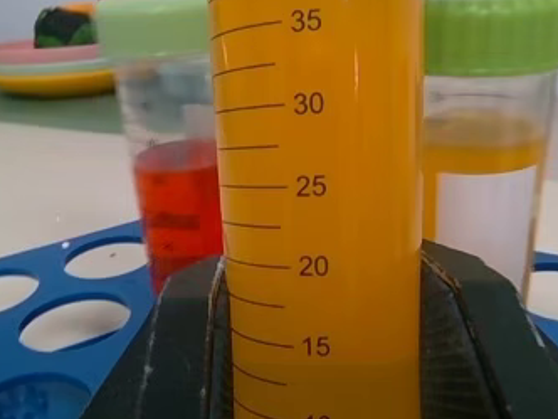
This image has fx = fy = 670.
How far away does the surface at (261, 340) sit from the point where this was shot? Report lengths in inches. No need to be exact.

3 inches

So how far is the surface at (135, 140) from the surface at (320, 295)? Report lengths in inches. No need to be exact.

4 inches

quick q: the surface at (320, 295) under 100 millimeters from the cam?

yes

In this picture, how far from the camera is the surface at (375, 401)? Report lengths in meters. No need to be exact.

0.08 meters

